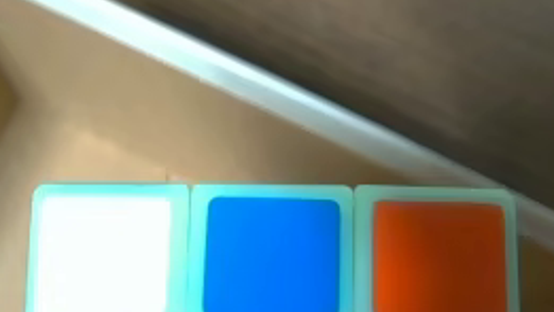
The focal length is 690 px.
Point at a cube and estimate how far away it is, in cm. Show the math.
Location: (434, 272)
Edges: (355, 269), (516, 269)
Size in pixels = 516 − 355 = 161 px
Actual size ≈ 1.8 cm
Depth = focal length × actual size ÷ size in pixels = 690 × 1.8 ÷ 161 = 7.7 cm
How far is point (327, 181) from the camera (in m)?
0.178
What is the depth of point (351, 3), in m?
0.269
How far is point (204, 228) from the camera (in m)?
0.076
